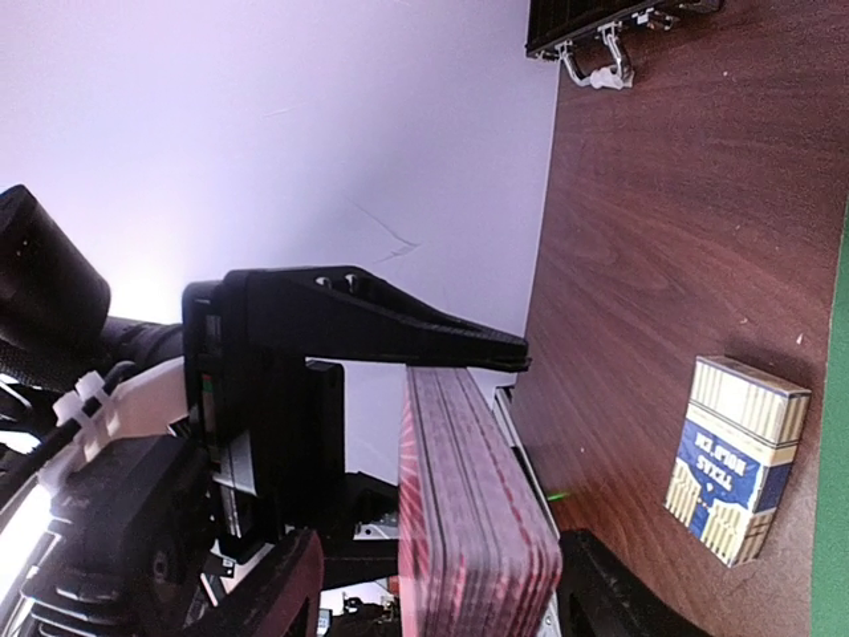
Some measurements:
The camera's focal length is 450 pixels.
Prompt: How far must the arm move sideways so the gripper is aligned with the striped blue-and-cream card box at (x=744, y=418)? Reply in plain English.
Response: To be in line with the striped blue-and-cream card box at (x=744, y=418), the fingertips should slide 14.2 cm right.

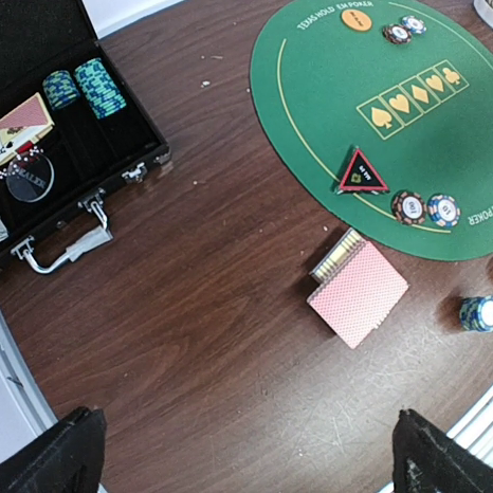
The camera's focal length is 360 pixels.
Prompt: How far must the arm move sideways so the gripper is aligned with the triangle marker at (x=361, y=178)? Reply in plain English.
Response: To be in line with the triangle marker at (x=361, y=178), the fingertips should slide 13.2 cm right.

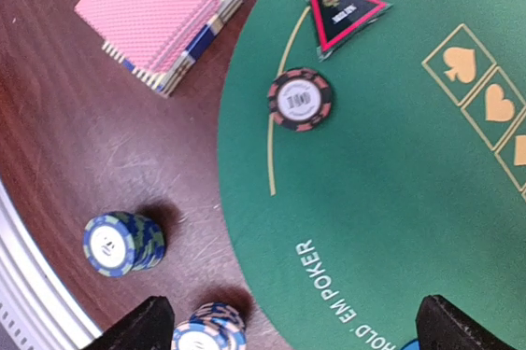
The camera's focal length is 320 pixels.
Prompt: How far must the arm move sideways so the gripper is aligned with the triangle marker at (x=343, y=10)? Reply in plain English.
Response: To be in line with the triangle marker at (x=343, y=10), the fingertips should slide 3.4 cm right.

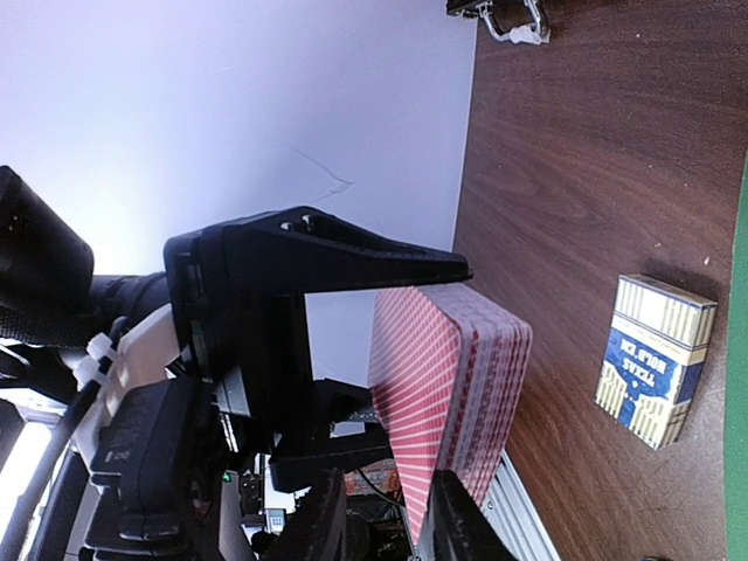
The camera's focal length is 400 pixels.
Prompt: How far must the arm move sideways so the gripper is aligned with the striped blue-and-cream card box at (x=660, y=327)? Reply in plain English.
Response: To be in line with the striped blue-and-cream card box at (x=660, y=327), the fingertips should slide 15.5 cm right.

